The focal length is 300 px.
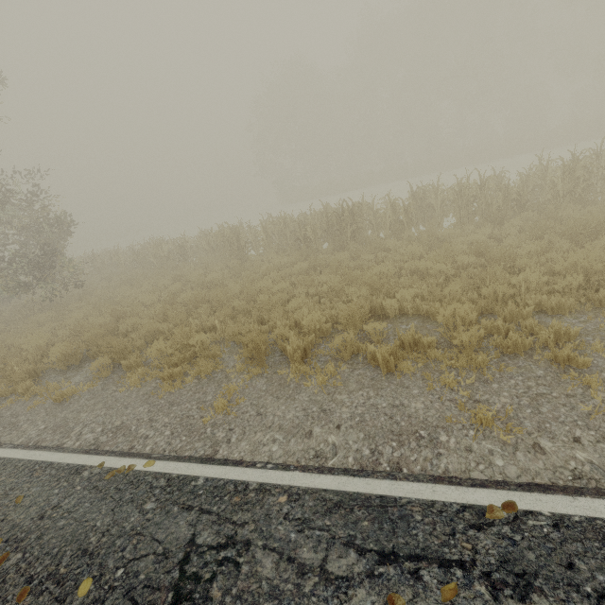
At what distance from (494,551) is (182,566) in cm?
262

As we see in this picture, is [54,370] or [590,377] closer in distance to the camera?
[590,377]

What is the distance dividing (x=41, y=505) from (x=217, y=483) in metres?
2.36

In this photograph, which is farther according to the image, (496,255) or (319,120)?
(319,120)

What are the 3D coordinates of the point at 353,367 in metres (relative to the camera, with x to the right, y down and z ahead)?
(0.85, 1.09, 5.09)

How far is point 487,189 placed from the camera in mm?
10273

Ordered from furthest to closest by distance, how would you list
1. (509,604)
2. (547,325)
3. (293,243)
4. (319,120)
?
(319,120) > (293,243) > (547,325) > (509,604)

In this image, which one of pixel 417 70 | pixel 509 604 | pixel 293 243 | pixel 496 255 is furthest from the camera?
pixel 417 70

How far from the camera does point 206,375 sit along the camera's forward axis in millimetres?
5992

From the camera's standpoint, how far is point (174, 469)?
12.6ft

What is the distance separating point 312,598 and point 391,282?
6411mm

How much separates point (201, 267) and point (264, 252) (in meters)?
3.07

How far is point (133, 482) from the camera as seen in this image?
12.4 ft

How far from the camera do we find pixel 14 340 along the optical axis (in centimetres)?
1034

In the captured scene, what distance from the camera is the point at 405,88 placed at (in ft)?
112

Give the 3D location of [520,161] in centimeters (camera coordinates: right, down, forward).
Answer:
(1813, -1176, 2517)

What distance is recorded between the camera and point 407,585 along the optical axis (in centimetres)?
224

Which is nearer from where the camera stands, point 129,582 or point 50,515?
point 129,582

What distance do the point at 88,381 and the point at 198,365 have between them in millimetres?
2927

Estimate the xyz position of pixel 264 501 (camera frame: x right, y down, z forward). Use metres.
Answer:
(-0.40, 2.06, 3.14)

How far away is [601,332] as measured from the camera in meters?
4.41

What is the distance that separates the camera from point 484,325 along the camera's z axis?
499 cm
